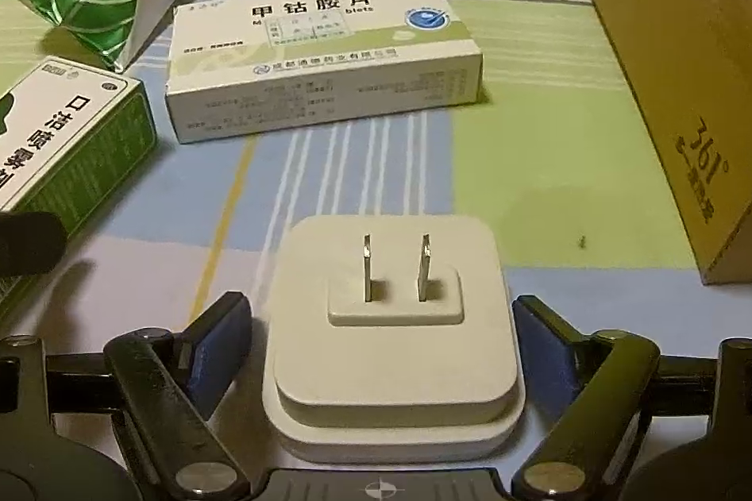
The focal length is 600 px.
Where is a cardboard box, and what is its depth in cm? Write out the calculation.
Position in the image: (299, 57)
Edge pixels: (168, 75), (468, 32)
Size in pixels = √((468 - 168)² + (75 - 32)²) = 303 px
True size ≈ 11.8 cm
Distance from the camera = focal length · true size / size in pixels = 600 · 11.8 / 303 = 23.4 cm
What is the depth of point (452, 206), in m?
0.199
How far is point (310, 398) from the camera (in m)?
0.108
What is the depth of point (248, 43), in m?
0.227
